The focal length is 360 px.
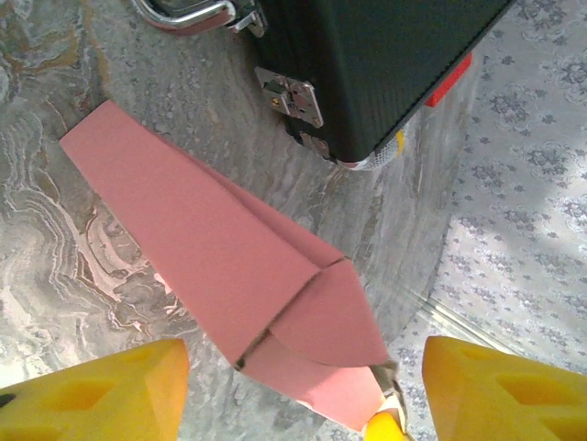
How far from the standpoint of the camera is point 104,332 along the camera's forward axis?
211 mm

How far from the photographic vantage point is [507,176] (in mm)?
518

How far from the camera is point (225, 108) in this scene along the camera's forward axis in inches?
7.77

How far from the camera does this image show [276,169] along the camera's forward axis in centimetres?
25.1

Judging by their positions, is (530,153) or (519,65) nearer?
(519,65)

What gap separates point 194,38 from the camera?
167mm

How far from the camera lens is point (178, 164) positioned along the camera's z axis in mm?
116

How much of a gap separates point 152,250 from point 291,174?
16.9 cm

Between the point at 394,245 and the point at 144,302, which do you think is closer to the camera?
the point at 144,302

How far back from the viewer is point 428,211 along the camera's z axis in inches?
20.74

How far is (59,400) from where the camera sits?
0.07 m

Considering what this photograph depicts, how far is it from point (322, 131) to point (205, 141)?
2.54 inches

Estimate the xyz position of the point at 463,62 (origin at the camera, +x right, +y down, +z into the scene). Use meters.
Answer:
(0.139, -0.133, 0.300)

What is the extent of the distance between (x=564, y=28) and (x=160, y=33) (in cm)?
41.2

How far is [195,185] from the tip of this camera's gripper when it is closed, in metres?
0.06

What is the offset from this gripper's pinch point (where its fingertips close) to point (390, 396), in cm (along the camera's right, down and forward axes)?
(5.6, 7.4, 12.9)

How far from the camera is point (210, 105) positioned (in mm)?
190

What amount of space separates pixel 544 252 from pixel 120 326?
59.6 centimetres

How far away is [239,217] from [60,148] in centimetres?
10.1

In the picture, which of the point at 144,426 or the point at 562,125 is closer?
the point at 144,426

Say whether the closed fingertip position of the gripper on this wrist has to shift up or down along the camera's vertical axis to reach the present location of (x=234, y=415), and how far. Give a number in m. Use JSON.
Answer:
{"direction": "down", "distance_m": 0.177}

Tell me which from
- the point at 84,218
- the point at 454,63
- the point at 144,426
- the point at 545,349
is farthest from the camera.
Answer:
the point at 545,349

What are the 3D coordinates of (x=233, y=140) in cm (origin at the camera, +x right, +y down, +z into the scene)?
(-3.8, -4.7, 21.1)

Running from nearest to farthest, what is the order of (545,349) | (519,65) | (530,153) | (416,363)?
1. (519,65)
2. (530,153)
3. (545,349)
4. (416,363)

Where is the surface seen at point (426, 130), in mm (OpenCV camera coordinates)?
(141, -99, 393)

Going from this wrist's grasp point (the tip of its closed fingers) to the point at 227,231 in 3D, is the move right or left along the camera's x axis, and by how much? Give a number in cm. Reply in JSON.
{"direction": "left", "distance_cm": 2.1}

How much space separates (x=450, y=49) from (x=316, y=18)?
0.369 feet
